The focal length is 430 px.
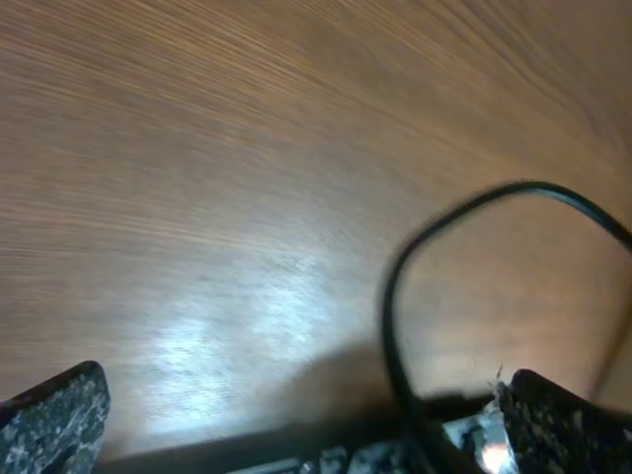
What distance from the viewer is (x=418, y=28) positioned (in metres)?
0.27

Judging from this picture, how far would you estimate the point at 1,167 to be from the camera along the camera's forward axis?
17.7cm

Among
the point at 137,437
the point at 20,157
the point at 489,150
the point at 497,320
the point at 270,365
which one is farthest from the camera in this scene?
the point at 497,320

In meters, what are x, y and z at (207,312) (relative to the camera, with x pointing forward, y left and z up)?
(0.256, 0.065, -0.045)

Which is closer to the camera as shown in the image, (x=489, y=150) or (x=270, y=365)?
(x=270, y=365)

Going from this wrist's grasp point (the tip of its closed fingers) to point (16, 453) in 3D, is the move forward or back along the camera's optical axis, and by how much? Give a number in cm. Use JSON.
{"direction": "back", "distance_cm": 3.0}

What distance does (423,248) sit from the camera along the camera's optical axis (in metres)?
0.35

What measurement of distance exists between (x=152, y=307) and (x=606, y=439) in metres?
0.22

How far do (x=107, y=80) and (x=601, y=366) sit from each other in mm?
841

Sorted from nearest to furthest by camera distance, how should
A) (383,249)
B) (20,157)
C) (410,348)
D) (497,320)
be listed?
1. (20,157)
2. (383,249)
3. (410,348)
4. (497,320)

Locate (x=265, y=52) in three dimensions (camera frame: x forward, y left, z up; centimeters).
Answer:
(22.1, 2.6, 9.6)

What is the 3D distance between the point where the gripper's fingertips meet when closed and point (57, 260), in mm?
162

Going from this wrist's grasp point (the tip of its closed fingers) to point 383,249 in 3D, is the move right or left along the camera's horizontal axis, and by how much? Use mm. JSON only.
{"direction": "right", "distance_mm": 52}

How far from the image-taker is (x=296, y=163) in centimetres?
25.5

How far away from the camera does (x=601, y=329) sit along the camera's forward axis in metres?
0.66

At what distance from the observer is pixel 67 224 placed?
0.20 m

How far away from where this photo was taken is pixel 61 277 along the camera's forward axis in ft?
0.67

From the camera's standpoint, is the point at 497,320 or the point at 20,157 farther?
the point at 497,320

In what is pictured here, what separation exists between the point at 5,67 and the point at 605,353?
0.86 meters

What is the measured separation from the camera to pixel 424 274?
1.185 feet

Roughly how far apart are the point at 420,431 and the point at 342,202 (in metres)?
0.25

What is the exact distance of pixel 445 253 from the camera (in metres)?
0.37

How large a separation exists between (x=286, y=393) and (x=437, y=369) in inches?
7.15

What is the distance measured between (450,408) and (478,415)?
0.03m

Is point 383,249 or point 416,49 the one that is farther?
point 383,249

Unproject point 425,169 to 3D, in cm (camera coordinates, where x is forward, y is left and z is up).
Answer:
(31.8, -8.2, 5.0)

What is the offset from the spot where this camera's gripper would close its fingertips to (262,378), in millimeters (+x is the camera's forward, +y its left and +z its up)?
(204, 36, -65)
